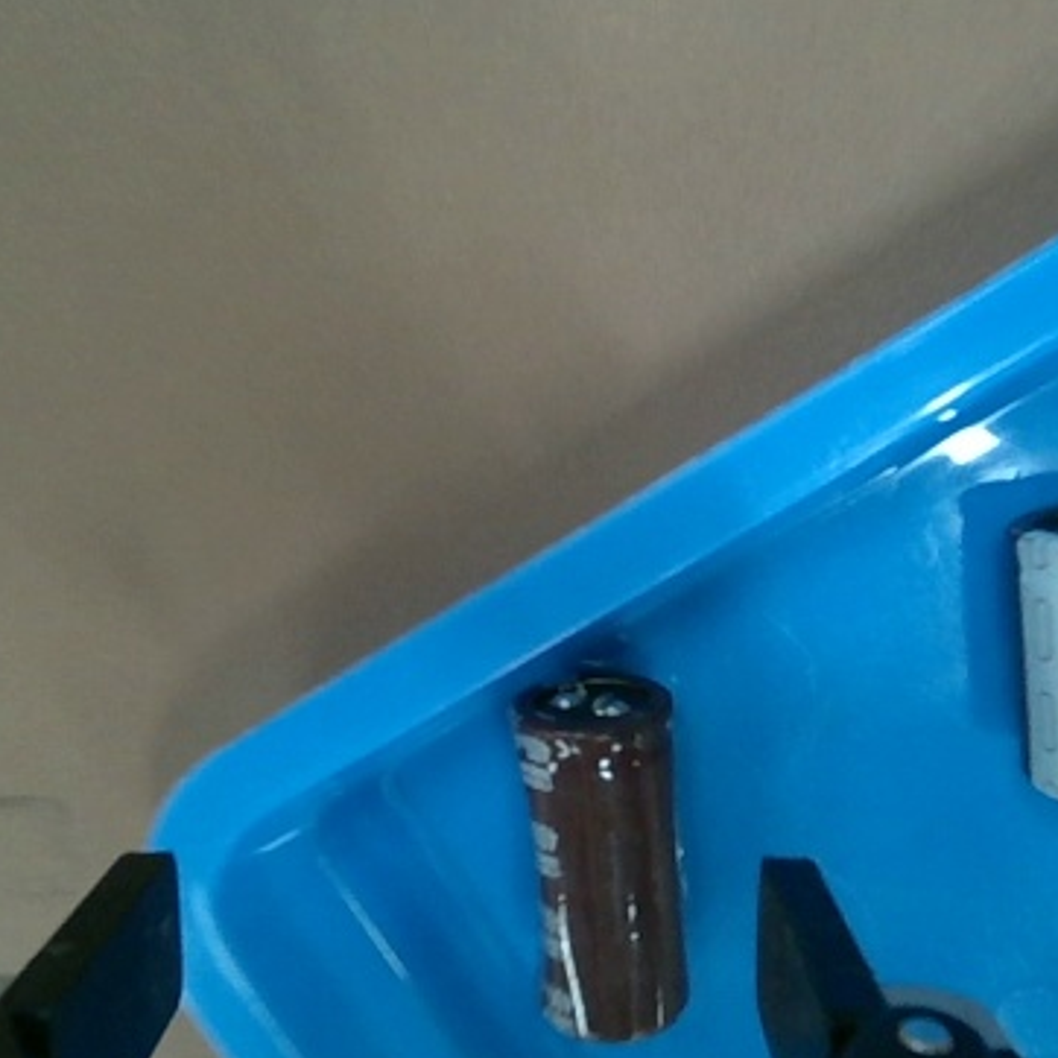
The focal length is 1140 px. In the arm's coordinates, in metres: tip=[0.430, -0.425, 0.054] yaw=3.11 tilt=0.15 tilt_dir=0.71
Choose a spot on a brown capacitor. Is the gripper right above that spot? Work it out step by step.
Brown capacitor: at (603, 854)
Where the gripper would land: (520, 756)
Error right in the picture ≈ 0.017 m
Error up in the picture ≈ -0.005 m
Picture right, in the arm's axes = (cos(yaw), sin(yaw)) = (cos(3.11), sin(3.11)) = (-1.000, 0.032)
Picture up, in the arm's axes = (-sin(yaw), cos(yaw)) = (-0.032, -1.000)
Move = error right × picture right + error up × picture up = 0.017 × (-1.000, 0.032) + (-0.005) × (-0.032, -1.000) = (-0.017, 0.006) m
New position = tip + move = (0.430, -0.425) + (-0.017, 0.006) = (0.413, -0.419) m
Distance to move = √((-0.017)² + 0.006²) = 0.018 m
Lined up (within 0.02 m)? 0.018 < 0.02, so yes
